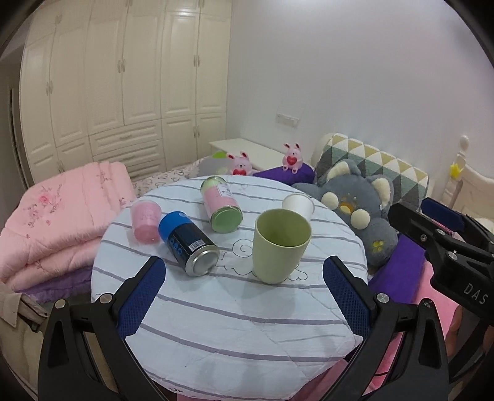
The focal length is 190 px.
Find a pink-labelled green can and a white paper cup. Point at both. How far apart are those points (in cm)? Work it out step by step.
Pink-labelled green can: pixel (223, 212), depth ≈ 35.0 cm
White paper cup: pixel (299, 204), depth ≈ 36.6 cm
Difference across the image ≈ 14.7 cm
Depth difference = 36.6 - 35.0 = 1.6 cm
Distance = sqrt(difference across the image^2 + depth difference^2) = sqrt(14.7^2 + 1.6^2) = 14.8 cm
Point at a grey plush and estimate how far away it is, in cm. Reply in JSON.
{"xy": [355, 192], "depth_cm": 77.4}
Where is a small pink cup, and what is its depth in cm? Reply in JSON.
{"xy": [144, 212], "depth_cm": 32.9}
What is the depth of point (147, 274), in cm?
8.6
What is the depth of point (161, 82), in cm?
148.9
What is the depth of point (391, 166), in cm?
75.5
